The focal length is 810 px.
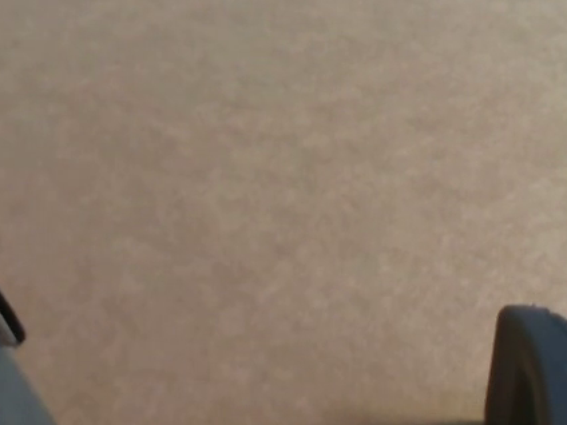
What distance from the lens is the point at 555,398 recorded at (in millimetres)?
87

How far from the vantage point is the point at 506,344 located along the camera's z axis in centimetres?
10.9

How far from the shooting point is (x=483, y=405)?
0.394ft

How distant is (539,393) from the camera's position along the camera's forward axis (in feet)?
0.294

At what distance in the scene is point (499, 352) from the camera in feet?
0.364
